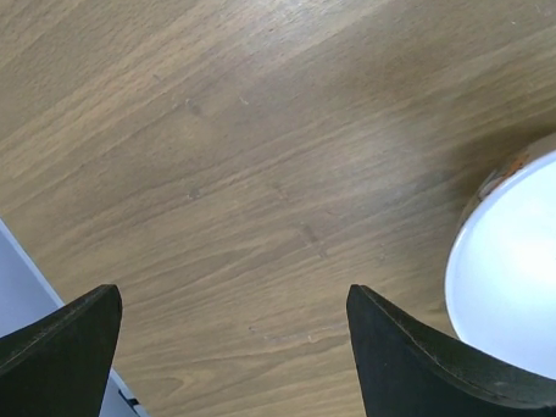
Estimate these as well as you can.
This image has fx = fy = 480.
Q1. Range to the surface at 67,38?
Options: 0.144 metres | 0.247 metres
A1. 0.247 metres

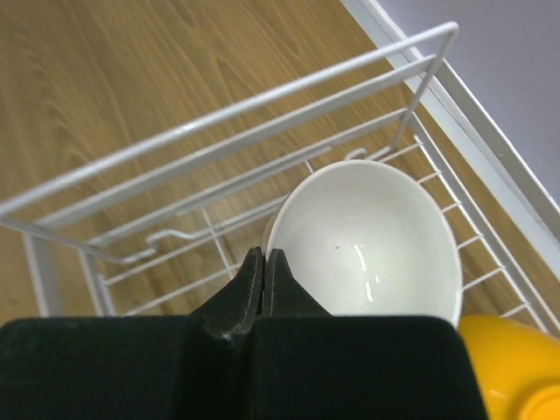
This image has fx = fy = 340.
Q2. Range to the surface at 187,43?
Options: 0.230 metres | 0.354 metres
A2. 0.354 metres

